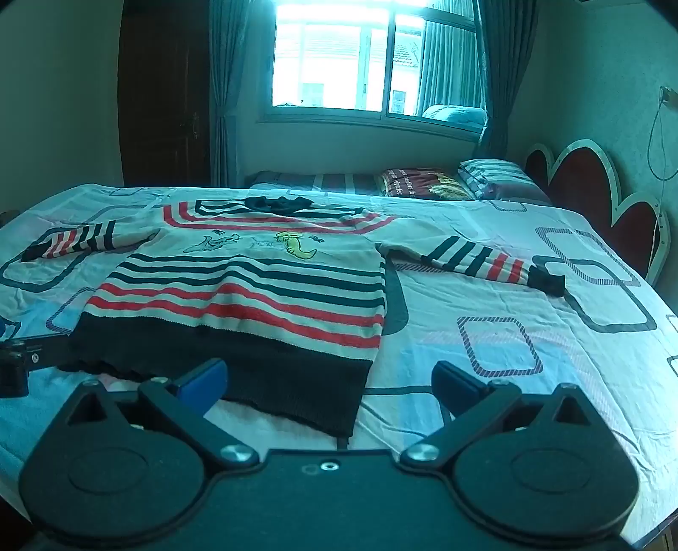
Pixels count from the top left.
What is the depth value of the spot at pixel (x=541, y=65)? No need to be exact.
165 cm

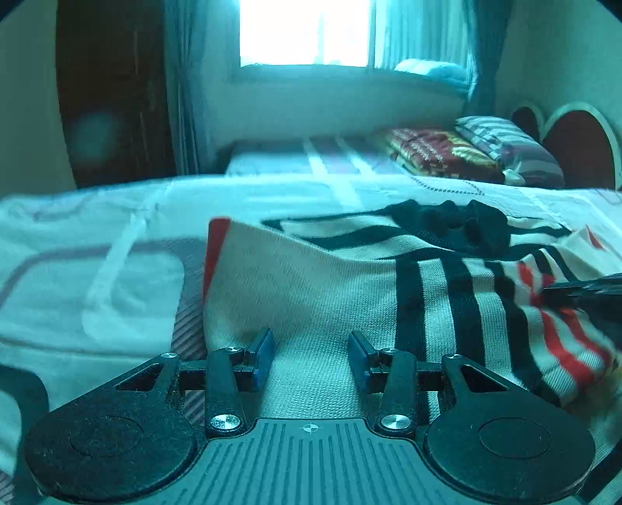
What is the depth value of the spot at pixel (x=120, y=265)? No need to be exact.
21 cm

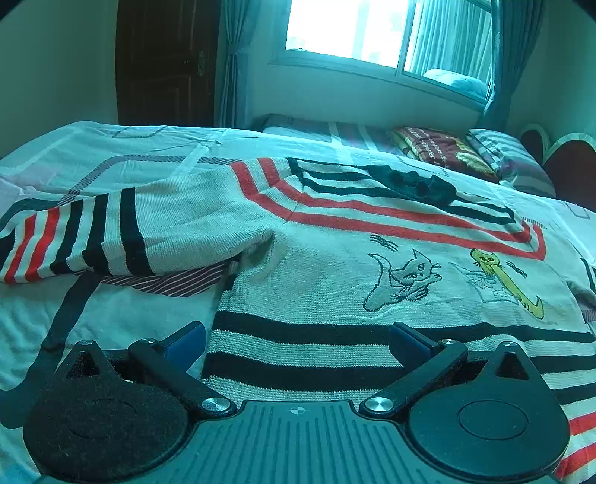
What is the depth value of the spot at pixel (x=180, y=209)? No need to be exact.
28 cm

